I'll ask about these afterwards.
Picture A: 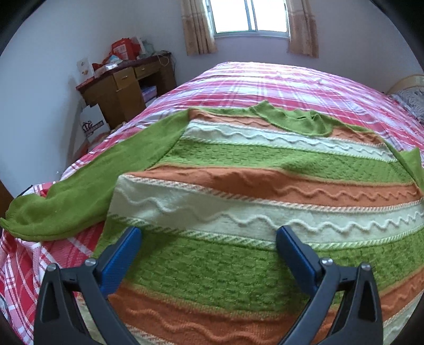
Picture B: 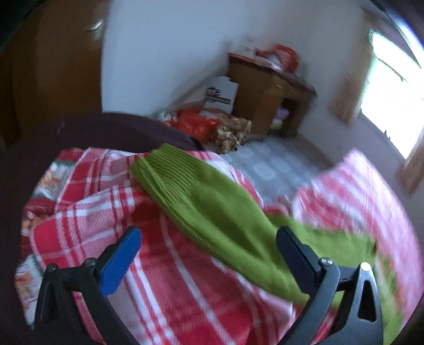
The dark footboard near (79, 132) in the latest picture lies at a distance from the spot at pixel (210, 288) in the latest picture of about 36 cm.
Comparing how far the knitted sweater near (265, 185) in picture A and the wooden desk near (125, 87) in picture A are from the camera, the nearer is the knitted sweater.
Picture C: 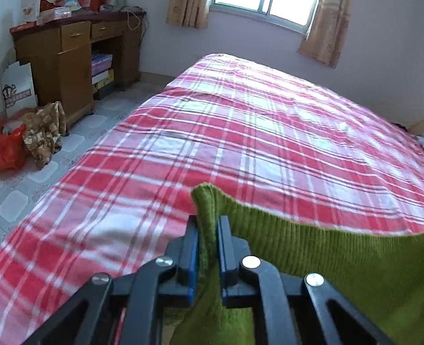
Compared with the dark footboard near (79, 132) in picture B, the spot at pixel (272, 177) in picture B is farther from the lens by 107 cm.
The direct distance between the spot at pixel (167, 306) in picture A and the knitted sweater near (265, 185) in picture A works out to 12 cm.
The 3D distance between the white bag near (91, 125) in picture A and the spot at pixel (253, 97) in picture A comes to 169 cm.
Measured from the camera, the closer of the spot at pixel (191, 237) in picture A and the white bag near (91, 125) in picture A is the spot at pixel (191, 237) in picture A.
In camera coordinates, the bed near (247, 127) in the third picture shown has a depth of 42 cm.
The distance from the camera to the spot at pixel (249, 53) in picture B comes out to 119 cm.
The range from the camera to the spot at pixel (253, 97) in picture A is 31 cm.
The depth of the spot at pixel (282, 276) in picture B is 13 cm.
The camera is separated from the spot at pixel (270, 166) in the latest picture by 34 cm.
